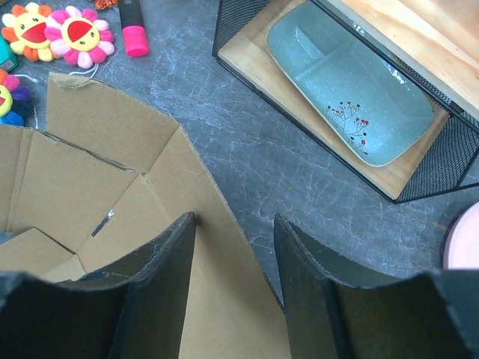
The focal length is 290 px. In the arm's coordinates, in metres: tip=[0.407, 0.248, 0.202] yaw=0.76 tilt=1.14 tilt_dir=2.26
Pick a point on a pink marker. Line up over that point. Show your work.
Pink marker: pixel (127, 16)
Where the gripper would land: (234, 220)
Gap right in the image ≈ -0.108 m
Gap up in the image ≈ 0.268 m
Image right, in the arm's axes = (cos(yaw), sin(yaw)) = (cos(0.76), sin(0.76)) = (0.725, 0.689)
Image up, in the arm's axes = (-sin(yaw), cos(yaw)) = (-0.689, 0.725)
Move = gap right * image right + gap up * image up = -0.108 * (0.725, 0.689) + 0.268 * (-0.689, 0.725) = (-0.263, 0.120) m
New position = tip + move = (0.407, 0.248) + (-0.263, 0.120) = (0.144, 0.368) m
Distance to move = sqrt((-0.263)^2 + 0.120^2) = 0.289 m
Lined up to begin with (within 0.02 m)? 0.289 >= 0.02, so no
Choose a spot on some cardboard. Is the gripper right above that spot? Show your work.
Cardboard: pixel (114, 153)
Where the gripper would land: (234, 220)
Gap right in the image ≈ -0.069 m
Gap up in the image ≈ 0.042 m
Image right, in the arm's axes = (cos(yaw), sin(yaw)) = (cos(0.76), sin(0.76)) = (0.725, 0.689)
Image up, in the arm's axes = (-sin(yaw), cos(yaw)) = (-0.689, 0.725)
Move = gap right * image right + gap up * image up = -0.069 * (0.725, 0.689) + 0.042 * (-0.689, 0.725) = (-0.079, -0.017) m
New position = tip + move = (0.407, 0.248) + (-0.079, -0.017) = (0.328, 0.231) m
Distance to move = sqrt((-0.079)^2 + (-0.017)^2) = 0.081 m
Lined up (within 0.02 m)? 0.081 >= 0.02, so no
